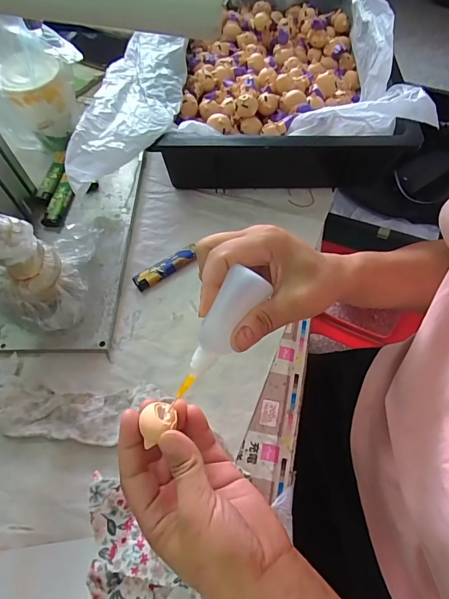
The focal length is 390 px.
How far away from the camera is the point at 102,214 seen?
482 mm

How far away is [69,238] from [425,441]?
1.303 ft

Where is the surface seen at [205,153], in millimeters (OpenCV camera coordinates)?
(-20, -161, 425)

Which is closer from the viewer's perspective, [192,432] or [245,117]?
[192,432]

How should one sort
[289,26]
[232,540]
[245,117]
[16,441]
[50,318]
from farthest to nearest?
[289,26] > [245,117] > [50,318] > [16,441] > [232,540]

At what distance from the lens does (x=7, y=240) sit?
0.34 m

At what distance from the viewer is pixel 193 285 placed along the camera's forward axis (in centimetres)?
44.1

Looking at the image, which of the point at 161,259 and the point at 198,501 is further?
the point at 161,259

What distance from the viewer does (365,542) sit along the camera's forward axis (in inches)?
15.60

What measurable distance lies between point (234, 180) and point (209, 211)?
0.05 metres

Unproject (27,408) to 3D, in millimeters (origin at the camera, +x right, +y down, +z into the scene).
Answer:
(-179, 99, 381)

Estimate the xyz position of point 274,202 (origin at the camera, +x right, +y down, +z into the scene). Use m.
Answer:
(0.065, -0.125, 0.488)

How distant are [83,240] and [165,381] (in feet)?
0.61

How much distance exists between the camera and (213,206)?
19.26 inches

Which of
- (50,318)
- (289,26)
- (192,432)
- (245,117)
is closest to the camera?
(192,432)

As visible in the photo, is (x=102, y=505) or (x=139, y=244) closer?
(x=102, y=505)

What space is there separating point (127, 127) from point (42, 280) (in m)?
0.18

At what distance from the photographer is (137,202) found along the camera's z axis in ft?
1.63

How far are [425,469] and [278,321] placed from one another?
6.75 inches

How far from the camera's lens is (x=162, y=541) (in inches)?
10.37

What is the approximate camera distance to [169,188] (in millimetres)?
506

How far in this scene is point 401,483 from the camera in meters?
0.34

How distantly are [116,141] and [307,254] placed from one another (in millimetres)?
245
